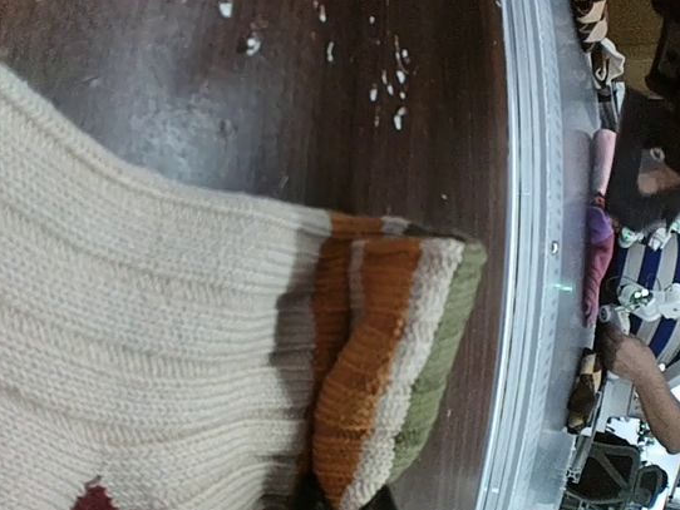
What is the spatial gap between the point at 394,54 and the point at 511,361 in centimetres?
17.7

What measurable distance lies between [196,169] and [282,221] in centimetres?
1.9

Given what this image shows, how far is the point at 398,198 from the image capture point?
11.8 cm

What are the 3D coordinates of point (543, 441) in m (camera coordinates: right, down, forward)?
(0.185, 0.168, 0.326)

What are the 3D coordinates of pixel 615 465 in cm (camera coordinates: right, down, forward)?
(176.2, 132.5, 206.6)

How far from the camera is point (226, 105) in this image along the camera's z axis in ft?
0.24

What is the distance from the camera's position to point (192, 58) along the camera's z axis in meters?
0.07

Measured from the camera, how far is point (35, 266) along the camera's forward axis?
45mm

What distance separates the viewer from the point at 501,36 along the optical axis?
0.639 feet

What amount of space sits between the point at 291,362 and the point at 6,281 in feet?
0.18

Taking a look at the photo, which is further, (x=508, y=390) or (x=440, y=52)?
(x=508, y=390)

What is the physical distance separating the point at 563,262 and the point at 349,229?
0.28m

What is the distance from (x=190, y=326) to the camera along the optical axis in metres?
0.06

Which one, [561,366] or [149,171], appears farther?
[561,366]

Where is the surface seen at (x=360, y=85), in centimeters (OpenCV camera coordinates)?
(0.5, -4.3, 10.2)

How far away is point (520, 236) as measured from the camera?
0.22 m

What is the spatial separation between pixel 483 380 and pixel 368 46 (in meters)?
0.15

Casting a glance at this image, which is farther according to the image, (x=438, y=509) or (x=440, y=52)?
(x=438, y=509)

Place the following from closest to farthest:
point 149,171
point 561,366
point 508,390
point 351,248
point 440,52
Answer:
point 149,171
point 351,248
point 440,52
point 508,390
point 561,366

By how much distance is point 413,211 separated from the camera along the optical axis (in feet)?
0.41

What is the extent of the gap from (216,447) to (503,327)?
17.2cm

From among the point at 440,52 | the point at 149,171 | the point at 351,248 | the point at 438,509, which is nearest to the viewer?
the point at 149,171

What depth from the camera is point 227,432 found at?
2.73 inches
